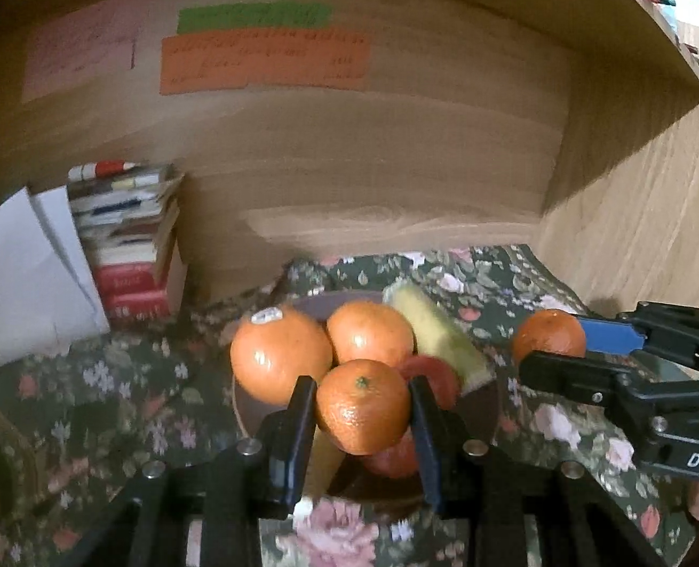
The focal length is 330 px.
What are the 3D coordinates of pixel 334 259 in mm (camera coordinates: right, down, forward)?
(-18, -29, 394)

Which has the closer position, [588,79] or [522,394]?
[522,394]

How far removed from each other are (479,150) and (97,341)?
45.5cm

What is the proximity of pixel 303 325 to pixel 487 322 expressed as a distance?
20.0 centimetres

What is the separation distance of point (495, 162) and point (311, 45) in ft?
0.901

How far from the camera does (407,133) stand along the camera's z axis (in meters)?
0.338

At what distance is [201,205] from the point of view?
1.047ft

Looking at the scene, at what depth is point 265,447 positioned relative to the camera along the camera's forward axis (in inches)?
3.05

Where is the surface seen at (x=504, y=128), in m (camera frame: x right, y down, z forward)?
(0.198, -0.205, 0.358)

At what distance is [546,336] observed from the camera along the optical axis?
0.126 metres

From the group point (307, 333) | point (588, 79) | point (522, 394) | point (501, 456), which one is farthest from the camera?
point (588, 79)

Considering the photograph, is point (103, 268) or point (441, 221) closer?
point (103, 268)

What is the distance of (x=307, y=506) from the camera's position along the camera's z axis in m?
0.124

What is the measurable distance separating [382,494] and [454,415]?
0.102 meters

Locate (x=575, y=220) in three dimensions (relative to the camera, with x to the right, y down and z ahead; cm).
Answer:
(32.6, -9.7, 38.8)

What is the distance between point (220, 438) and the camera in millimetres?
191

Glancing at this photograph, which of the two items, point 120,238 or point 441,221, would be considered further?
point 441,221

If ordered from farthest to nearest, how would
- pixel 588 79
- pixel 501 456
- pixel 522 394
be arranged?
pixel 588 79, pixel 522 394, pixel 501 456

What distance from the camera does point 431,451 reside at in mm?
74

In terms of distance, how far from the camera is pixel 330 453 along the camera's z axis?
148mm

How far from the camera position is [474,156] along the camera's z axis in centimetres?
37.4

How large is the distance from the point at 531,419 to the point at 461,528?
11.4cm

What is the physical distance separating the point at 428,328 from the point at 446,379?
5.1cm
